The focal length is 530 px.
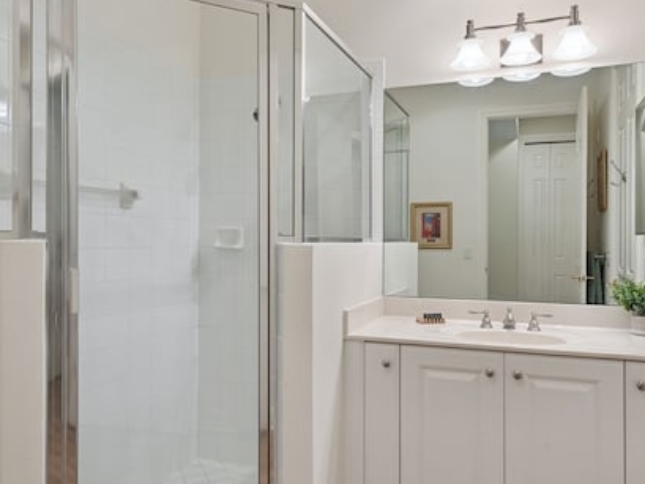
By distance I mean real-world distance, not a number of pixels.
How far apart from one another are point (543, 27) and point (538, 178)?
672 millimetres

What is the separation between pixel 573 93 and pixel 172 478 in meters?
2.30

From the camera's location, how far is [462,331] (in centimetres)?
223

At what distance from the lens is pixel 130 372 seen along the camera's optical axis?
1973 millimetres

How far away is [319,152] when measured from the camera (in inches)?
82.1

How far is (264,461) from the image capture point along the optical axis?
181 centimetres

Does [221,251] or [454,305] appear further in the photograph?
[454,305]

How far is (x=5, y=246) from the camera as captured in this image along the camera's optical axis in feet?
4.66

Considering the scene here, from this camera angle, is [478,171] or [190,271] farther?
[478,171]

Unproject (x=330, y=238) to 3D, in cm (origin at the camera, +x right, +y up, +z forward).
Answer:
(3, 1, 212)

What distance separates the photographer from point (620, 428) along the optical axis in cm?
169

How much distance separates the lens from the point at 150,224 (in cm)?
204

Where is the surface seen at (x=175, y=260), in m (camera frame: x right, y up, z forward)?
(-0.57, -0.08, 2.08)

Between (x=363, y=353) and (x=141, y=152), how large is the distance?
1.14 m

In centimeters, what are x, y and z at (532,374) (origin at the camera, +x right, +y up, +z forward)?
(73, -46, 181)

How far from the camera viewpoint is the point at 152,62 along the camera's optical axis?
2022 millimetres

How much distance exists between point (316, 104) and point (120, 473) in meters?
1.53

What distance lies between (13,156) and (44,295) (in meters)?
0.40

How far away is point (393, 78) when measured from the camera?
2615 mm

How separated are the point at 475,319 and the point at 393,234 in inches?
22.3

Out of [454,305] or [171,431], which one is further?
[454,305]
